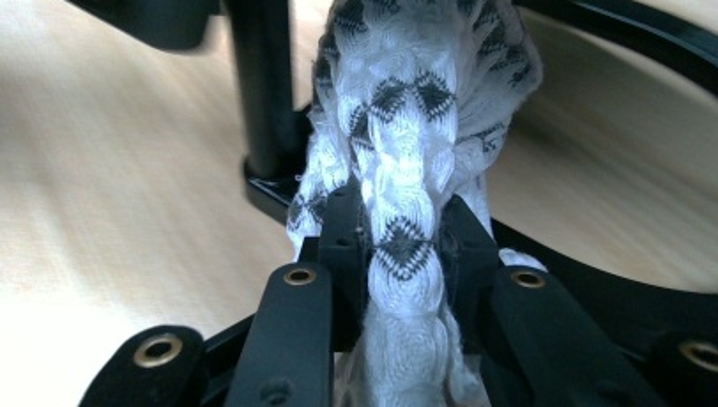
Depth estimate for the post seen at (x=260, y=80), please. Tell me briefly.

3.7 inches, roughly.

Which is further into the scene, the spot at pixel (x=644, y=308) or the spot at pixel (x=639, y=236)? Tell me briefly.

Farther: the spot at pixel (x=639, y=236)

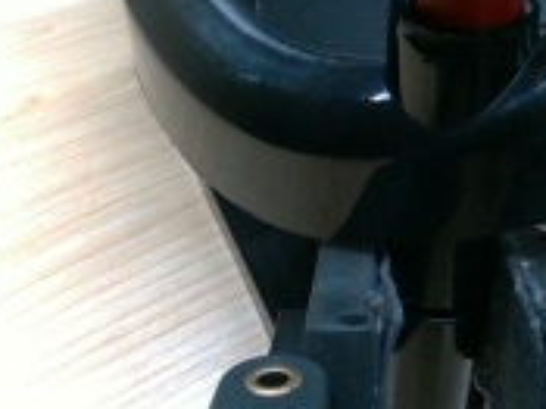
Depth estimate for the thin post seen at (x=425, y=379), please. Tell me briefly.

3.8 inches, roughly.

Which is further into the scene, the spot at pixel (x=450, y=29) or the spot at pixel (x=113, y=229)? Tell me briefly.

Farther: the spot at pixel (x=113, y=229)

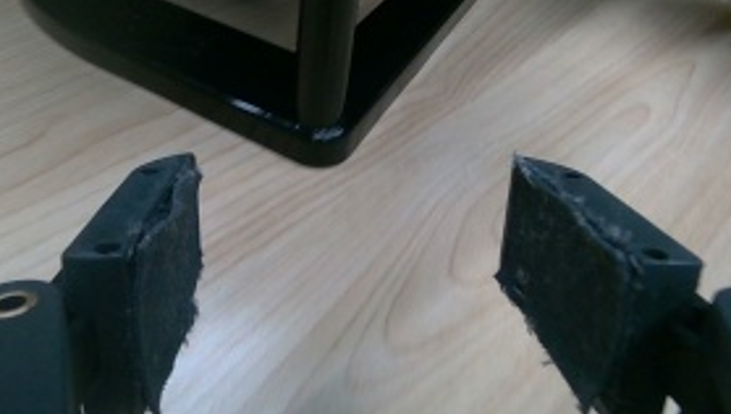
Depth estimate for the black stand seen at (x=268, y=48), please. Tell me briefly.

7.9 inches, roughly.

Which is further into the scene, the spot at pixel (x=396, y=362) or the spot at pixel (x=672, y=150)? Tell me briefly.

Farther: the spot at pixel (x=672, y=150)

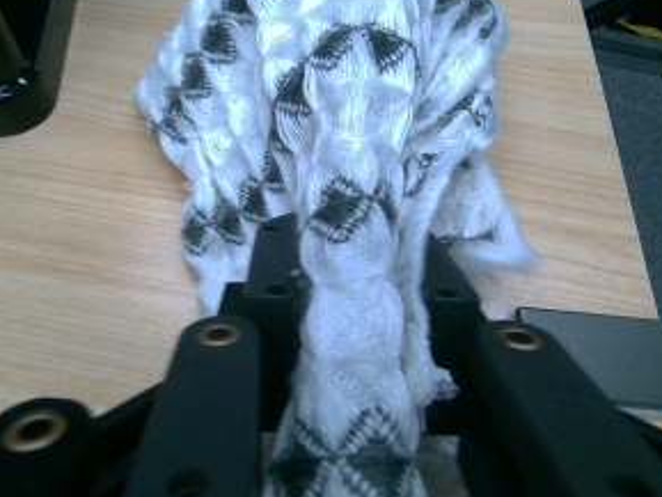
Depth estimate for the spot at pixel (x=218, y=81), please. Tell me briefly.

4.2 inches, roughly.

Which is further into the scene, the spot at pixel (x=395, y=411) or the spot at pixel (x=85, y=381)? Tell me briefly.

Farther: the spot at pixel (x=85, y=381)

